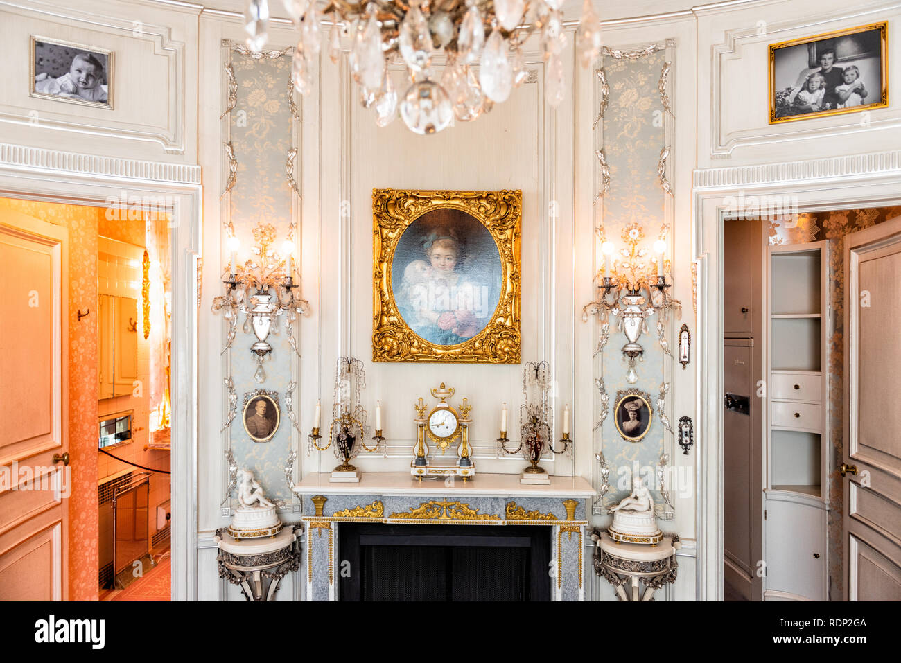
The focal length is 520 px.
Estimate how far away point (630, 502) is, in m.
2.81
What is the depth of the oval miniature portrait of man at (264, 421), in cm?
303.5
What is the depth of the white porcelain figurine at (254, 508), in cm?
284.8
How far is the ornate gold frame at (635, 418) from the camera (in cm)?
299.8
